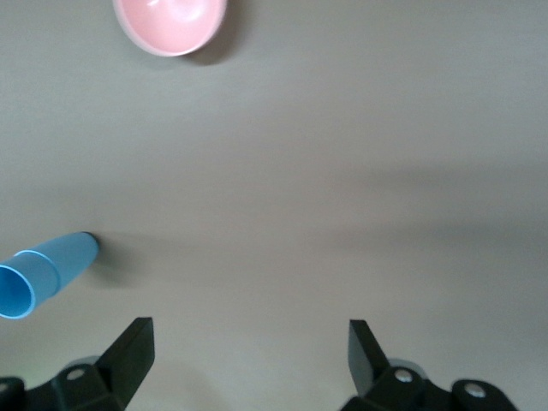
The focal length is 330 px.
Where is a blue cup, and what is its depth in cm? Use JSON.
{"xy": [38, 271], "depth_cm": 43.8}
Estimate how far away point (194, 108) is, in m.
0.480
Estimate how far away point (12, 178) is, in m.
0.552
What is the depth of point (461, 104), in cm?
43.2
